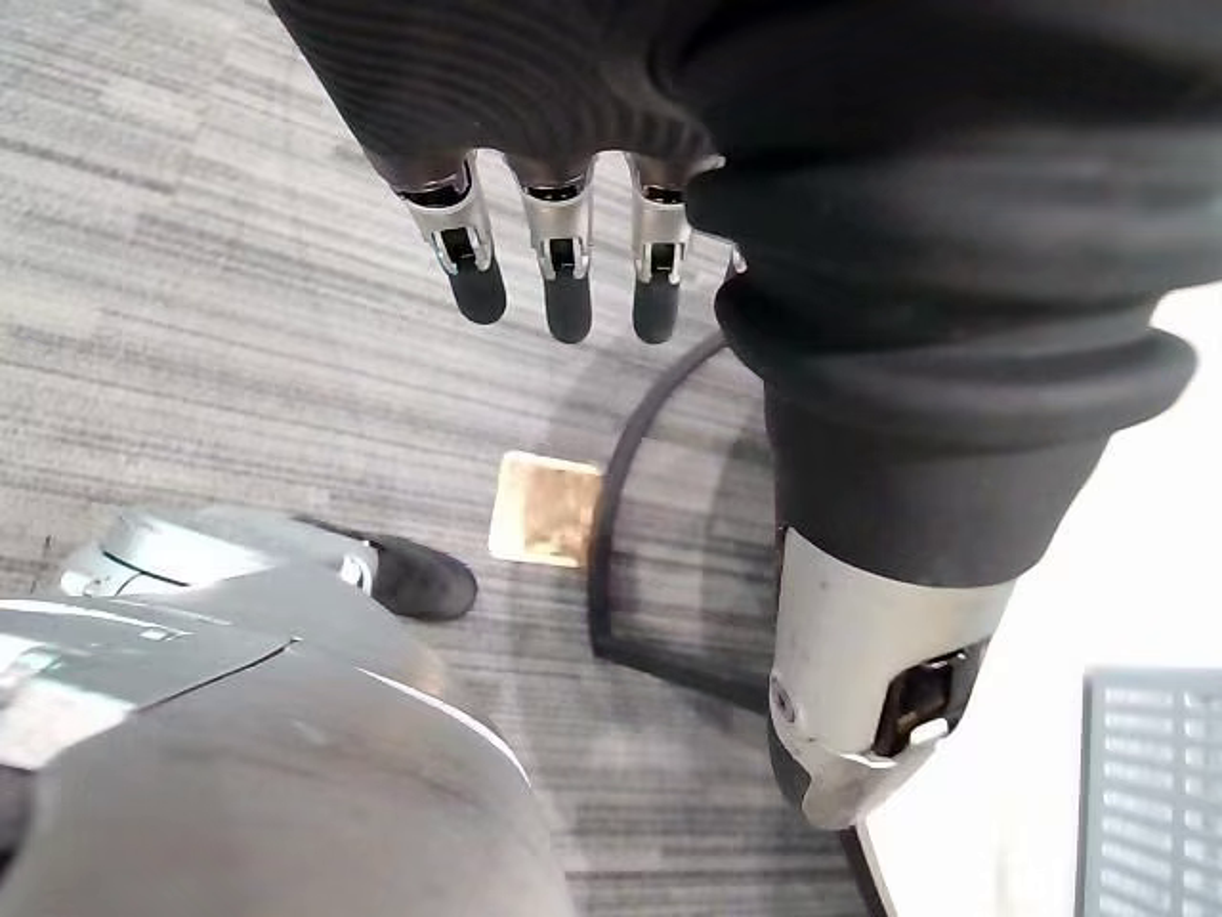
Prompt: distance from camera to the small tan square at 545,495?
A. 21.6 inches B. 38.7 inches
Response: A

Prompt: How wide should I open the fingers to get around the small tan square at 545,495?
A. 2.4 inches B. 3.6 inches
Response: B

